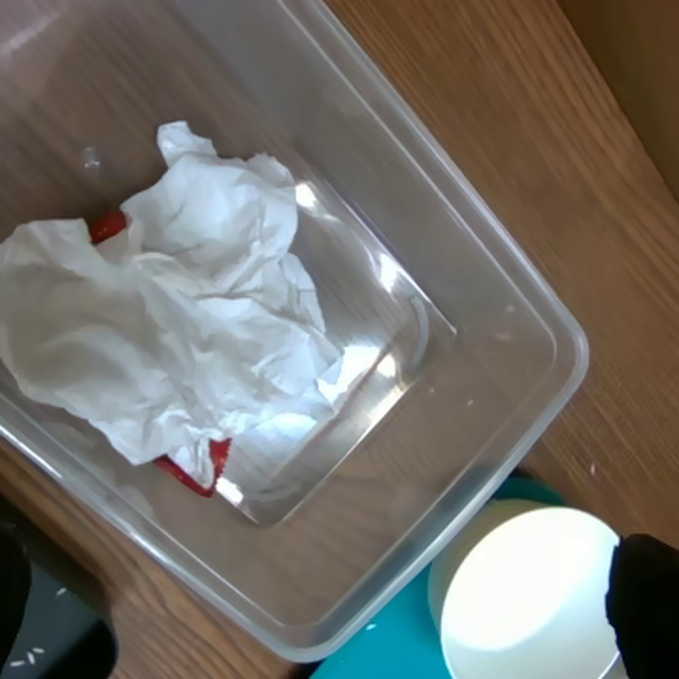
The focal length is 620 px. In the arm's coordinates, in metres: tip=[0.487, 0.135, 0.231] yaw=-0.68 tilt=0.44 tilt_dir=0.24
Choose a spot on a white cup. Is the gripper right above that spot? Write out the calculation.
White cup: pixel (517, 585)
Spot straight below the gripper: (206, 376)
Error right in the image ≈ 0.164 m
Error up in the image ≈ -0.121 m
Image right, in the arm's axes = (cos(yaw), sin(yaw)) = (cos(-0.68), sin(-0.68)) = (0.778, -0.629)
Image up, in the arm's axes = (-sin(yaw), cos(yaw)) = (0.629, 0.778)
Move = error right × image right + error up × image up = 0.164 × (0.778, -0.629) + (-0.121) × (0.629, 0.778) = (0.051, -0.197) m
Target = tip + move = (0.487, 0.135) + (0.051, -0.197) = (0.538, -0.062) m
Length of the move = √(0.051² + (-0.197)²) = 0.203 m
Lined up (within 0.02 m)? 0.203 ≥ 0.02, so no
